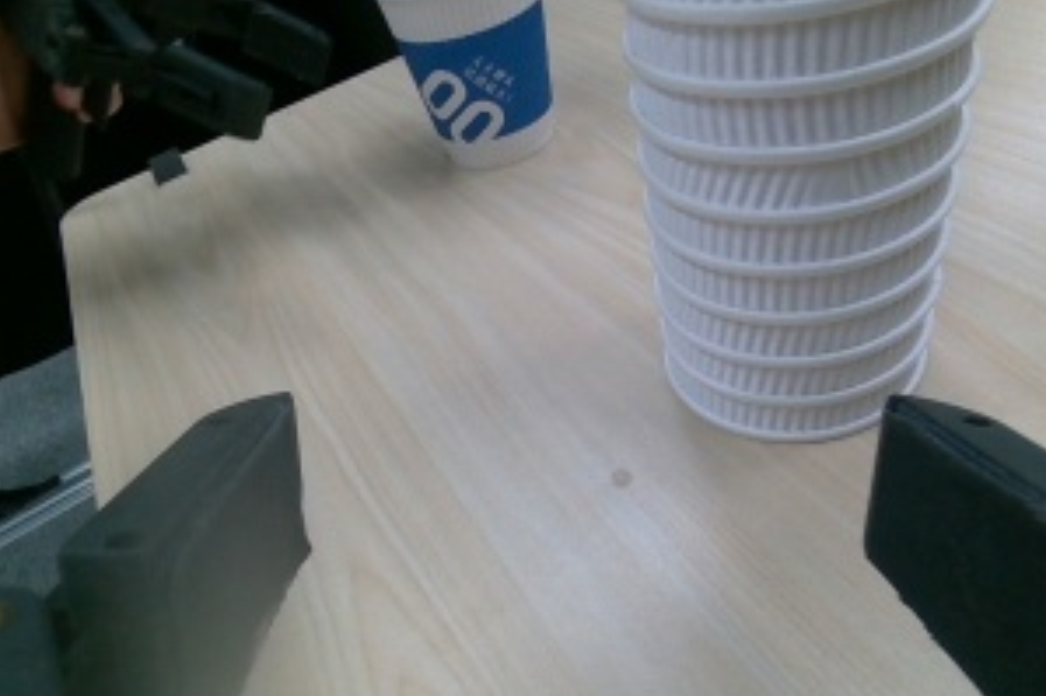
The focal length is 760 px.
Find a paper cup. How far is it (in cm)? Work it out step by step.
Location: (470, 64)
Opposite edges: (409, 71), (548, 56)
Span in the image = sqrt((548 - 409)^2 + (71 - 56)^2) = 140 px
Actual span: about 6.5 cm
Distance from the camera = focal length * actual span / span in the image = 760 * 6.5 / 140 = 35.3 cm
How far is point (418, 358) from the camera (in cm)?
28.5
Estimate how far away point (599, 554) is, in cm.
20.7
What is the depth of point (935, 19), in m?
0.143
